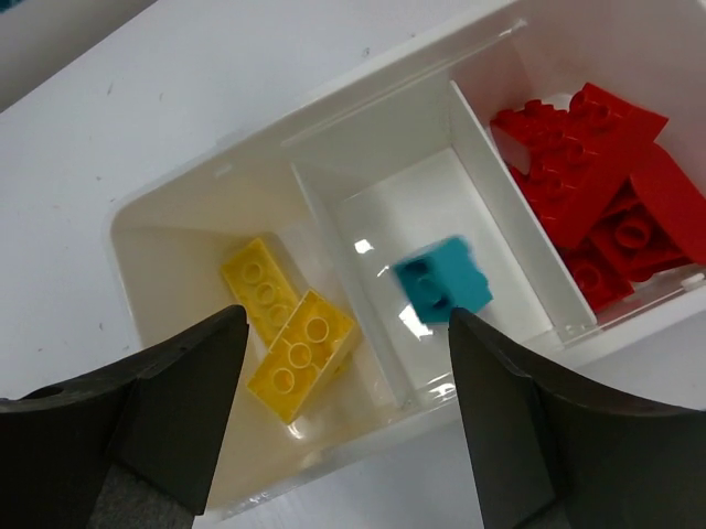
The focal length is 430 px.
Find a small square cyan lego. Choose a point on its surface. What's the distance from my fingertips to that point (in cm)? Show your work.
Where the fingertips would meet: at (345, 316), depth ≈ 14.9 cm
Small square cyan lego: at (439, 278), depth ≈ 21.8 cm
Forward = object depth − fingertip depth = 21.8 − 14.9 = 6.9 cm
Right of the fingertips ≈ 4.4 cm
Down from the fingertips ≈ -1.1 cm
Distance = √(forward² + right² + down²) = √(6.9² + 4.4² + (-1.1)²) = 8.3 cm
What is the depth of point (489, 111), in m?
0.242
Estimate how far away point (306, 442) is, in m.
0.240
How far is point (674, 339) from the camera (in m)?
0.220
